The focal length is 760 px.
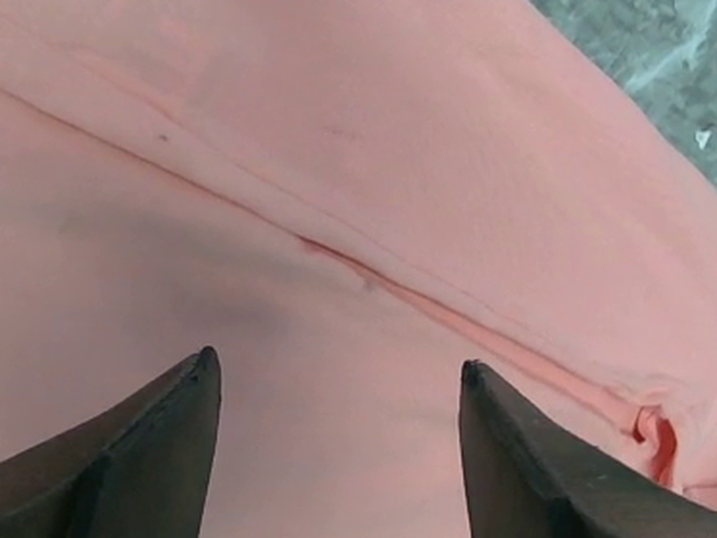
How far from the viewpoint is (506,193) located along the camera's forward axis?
285mm

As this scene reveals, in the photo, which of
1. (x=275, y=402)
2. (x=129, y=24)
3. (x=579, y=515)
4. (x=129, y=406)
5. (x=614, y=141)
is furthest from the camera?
(x=614, y=141)

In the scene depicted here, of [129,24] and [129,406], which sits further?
[129,24]

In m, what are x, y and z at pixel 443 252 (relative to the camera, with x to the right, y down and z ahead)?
(0.031, -0.006, 0.278)

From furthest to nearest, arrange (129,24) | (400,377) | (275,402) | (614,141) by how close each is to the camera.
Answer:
(614,141)
(400,377)
(275,402)
(129,24)

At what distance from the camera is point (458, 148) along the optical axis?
270mm

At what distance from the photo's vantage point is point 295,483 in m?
0.270

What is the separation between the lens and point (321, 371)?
0.870 ft

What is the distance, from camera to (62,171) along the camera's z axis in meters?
0.210

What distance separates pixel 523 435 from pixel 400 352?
178mm

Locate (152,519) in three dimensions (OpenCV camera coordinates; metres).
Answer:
(-0.029, 0.036, 0.107)

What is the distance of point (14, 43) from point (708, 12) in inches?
10.78

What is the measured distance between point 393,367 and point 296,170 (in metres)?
0.084

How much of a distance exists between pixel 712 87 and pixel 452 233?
15.0 cm

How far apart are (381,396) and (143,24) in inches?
5.94

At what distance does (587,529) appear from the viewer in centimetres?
7.0

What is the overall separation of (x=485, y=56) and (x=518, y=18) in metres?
0.019

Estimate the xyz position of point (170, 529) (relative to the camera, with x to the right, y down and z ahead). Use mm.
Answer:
(-29, 40, 115)

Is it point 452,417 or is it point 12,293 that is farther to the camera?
point 452,417

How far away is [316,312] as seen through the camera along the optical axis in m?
0.258

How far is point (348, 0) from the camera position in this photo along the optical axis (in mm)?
238

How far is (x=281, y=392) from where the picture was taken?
260mm
